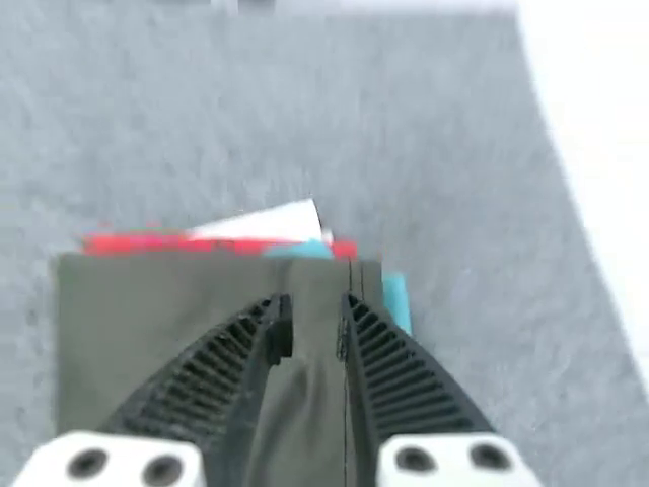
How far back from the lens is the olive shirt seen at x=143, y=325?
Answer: 0.244 m.
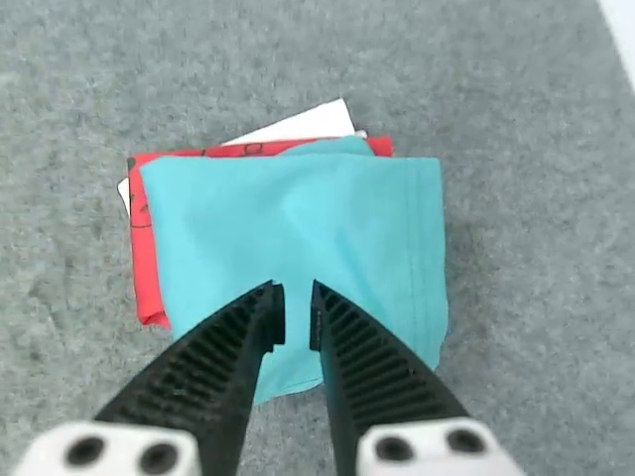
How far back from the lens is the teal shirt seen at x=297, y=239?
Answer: 0.250 m.
